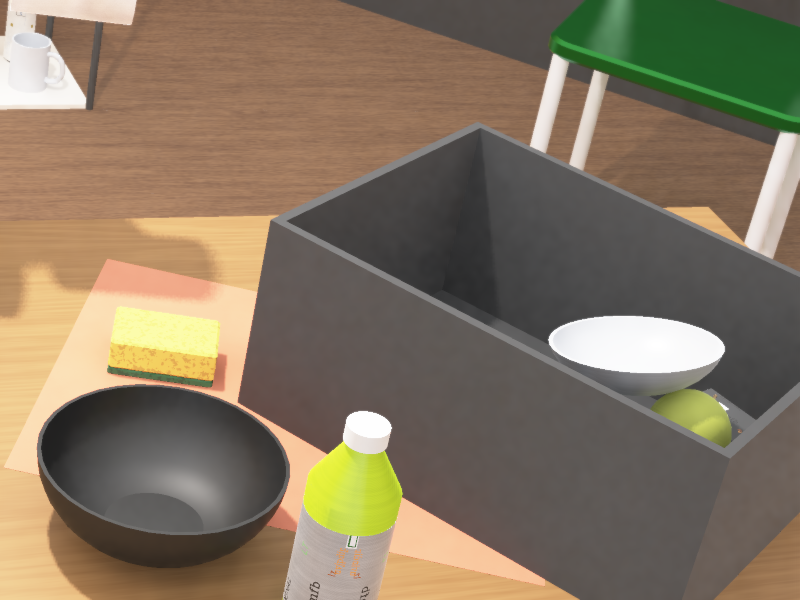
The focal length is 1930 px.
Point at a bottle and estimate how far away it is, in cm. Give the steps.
Location: (347, 517)
Endpoints: (303, 501), (396, 520)
Size in the image = sqrt((396 - 303)^2 + (520 - 501)^2) = 95 px
Physical size: about 6.3 cm
Distance = focal length * physical size / size in the image = 1930 * 6.3 / 95 = 128.0 cm
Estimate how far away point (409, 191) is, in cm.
163.1
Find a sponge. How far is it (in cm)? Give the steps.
Location: (164, 347)
Endpoints: (111, 339), (217, 354)
Size in the image = sqrt((217 - 111)^2 + (354 - 339)^2) = 107 px
Physical size: about 8.5 cm
Distance = focal length * physical size / size in the image = 1930 * 8.5 / 107 = 153.3 cm
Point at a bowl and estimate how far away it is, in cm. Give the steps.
Location: (637, 353)
Endpoints: (555, 356), (721, 356)
Size in the image = 721 - 555 = 166 px
Physical size: about 12.8 cm
Distance = focal length * physical size / size in the image = 1930 * 12.8 / 166 = 148.8 cm
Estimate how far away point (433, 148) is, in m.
1.638
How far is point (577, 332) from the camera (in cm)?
149.8
